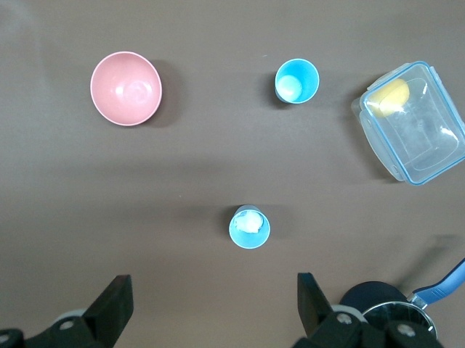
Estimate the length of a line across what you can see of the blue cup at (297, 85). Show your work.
True span ≈ 8.3 cm
Endpoints: (297, 59), (297, 103)
Apparent span = 103 − 59 = 44 px
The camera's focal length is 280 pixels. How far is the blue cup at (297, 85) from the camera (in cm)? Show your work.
Distance from the camera = focal length × true span / apparent span = 280 × 8.3 / 44 = 52.8 cm
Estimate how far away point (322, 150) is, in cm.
58.5
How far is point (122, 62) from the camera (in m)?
0.54
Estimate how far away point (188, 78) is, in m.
0.57
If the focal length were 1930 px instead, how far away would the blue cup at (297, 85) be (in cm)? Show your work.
Distance from the camera = focal length × true span / apparent span = 1930 × 8.3 / 44 = 364.1 cm
